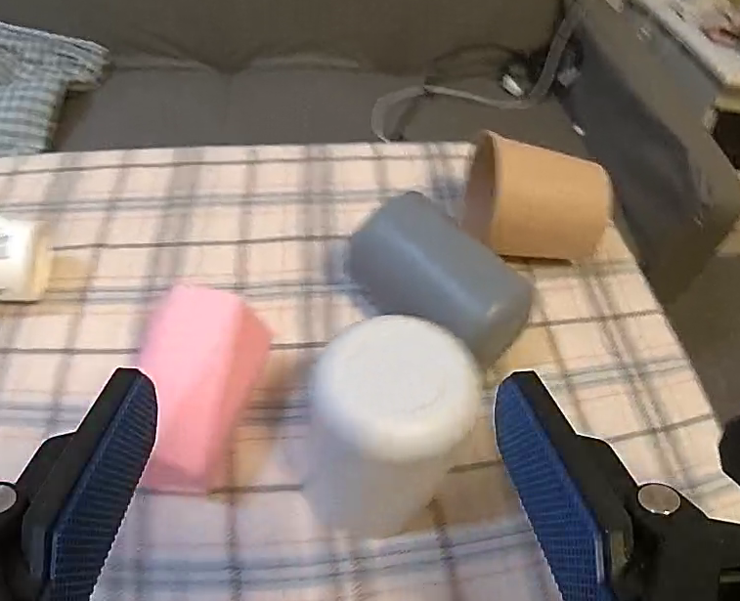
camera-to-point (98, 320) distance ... 35.8 centimetres
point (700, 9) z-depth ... 101.2 centimetres
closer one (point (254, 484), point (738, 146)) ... point (254, 484)
